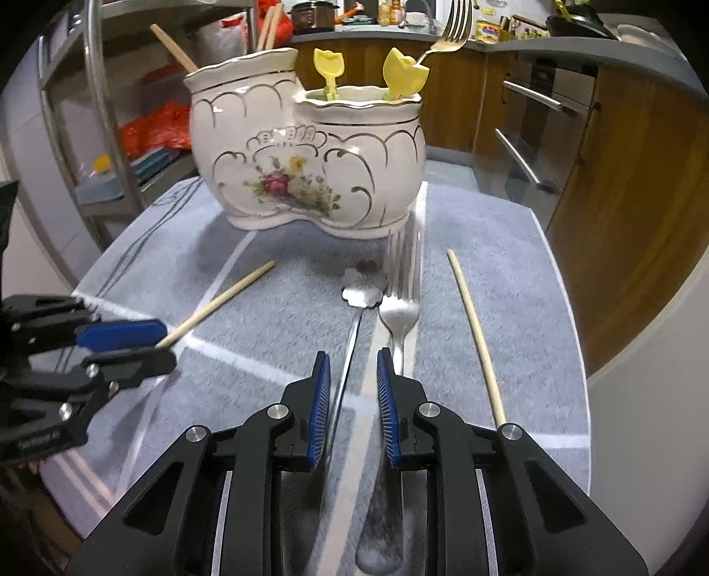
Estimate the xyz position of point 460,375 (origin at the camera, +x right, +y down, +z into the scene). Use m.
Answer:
(0.052, 0.041, 0.125)

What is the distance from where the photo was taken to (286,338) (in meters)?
0.14

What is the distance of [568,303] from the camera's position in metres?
0.15

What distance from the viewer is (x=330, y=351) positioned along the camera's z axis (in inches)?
5.40

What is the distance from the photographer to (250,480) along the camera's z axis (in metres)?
0.05

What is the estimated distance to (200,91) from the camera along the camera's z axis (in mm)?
117

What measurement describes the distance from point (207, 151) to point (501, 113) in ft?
3.88

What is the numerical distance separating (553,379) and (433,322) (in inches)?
3.16

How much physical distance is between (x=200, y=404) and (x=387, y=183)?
0.16 m

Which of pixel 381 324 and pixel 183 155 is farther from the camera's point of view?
pixel 183 155

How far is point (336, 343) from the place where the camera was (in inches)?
5.51

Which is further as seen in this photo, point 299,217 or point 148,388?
point 299,217

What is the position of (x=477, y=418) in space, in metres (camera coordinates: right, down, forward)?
(0.058, 0.059, 0.110)

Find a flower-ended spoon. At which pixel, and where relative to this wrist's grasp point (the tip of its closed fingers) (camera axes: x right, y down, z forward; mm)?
(361, 288), offset (3, -39, 34)

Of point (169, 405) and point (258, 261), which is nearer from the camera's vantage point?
point (169, 405)

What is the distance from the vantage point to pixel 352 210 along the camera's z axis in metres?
0.17

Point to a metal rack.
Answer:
[92, 110]

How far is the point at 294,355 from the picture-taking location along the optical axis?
0.444 ft

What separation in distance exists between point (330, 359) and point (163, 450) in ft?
0.34

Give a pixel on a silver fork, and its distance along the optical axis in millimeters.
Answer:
(401, 292), 161 millimeters
